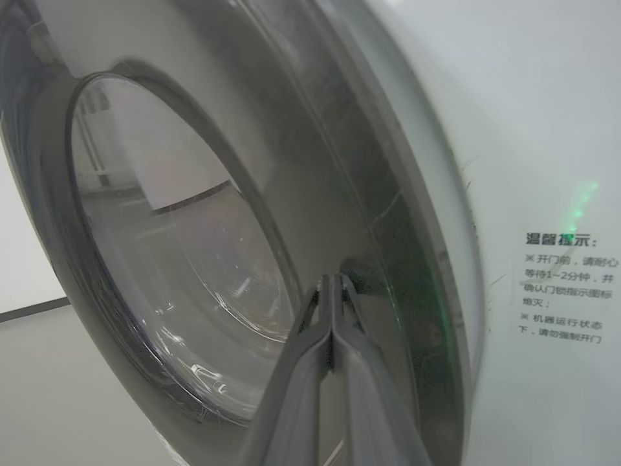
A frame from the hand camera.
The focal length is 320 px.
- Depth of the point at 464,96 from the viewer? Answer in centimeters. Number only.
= 11.6
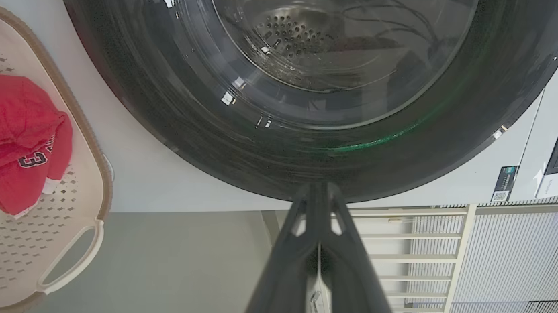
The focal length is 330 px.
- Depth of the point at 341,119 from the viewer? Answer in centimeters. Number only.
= 38.8
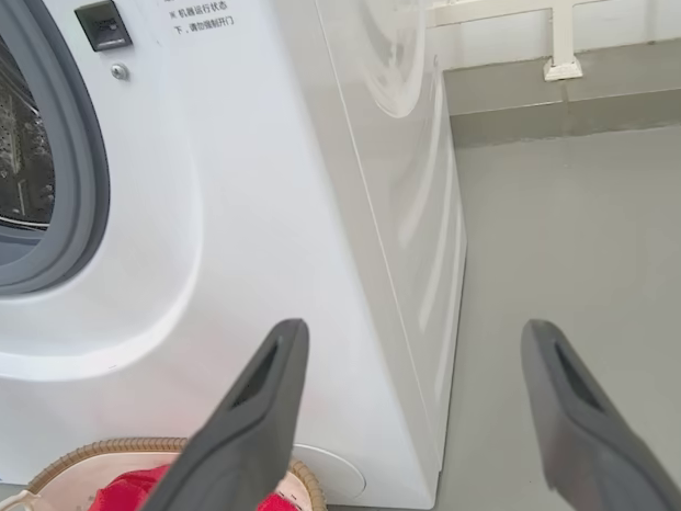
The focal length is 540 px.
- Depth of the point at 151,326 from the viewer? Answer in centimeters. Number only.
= 41.8
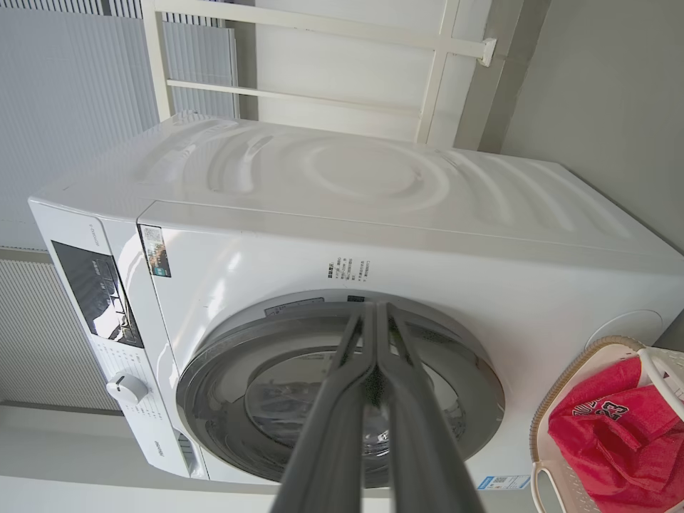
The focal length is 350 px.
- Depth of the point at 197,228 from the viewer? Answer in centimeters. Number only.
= 38.5
